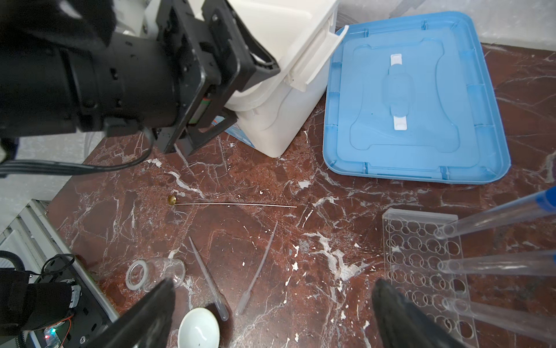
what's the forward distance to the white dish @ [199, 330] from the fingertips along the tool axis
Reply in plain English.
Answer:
The fingertips would draw level with the white dish @ [199, 330] after a forward move of 101 millimeters.
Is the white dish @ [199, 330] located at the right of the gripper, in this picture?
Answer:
No
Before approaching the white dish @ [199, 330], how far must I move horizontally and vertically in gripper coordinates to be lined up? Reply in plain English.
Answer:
To center the white dish @ [199, 330] on the tool axis, the gripper moves 102 millimeters left and 234 millimeters down.
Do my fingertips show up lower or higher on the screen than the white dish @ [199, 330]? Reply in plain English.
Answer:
The fingertips are higher in the frame.
